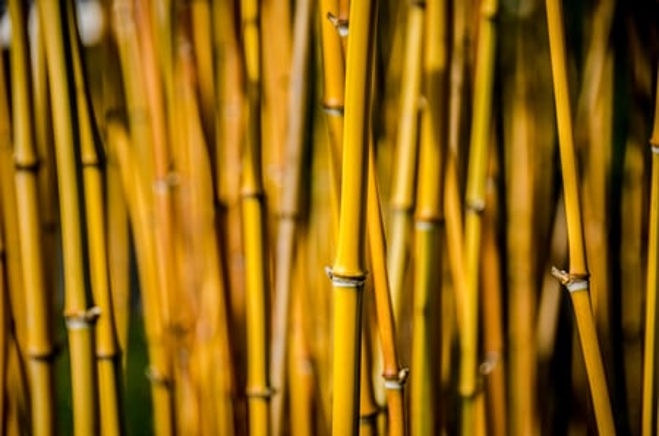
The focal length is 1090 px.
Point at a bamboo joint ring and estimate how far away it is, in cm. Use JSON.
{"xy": [346, 280], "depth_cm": 81.6}
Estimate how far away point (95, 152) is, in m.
0.922
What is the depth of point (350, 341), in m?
0.824
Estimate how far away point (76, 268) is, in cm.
89.3
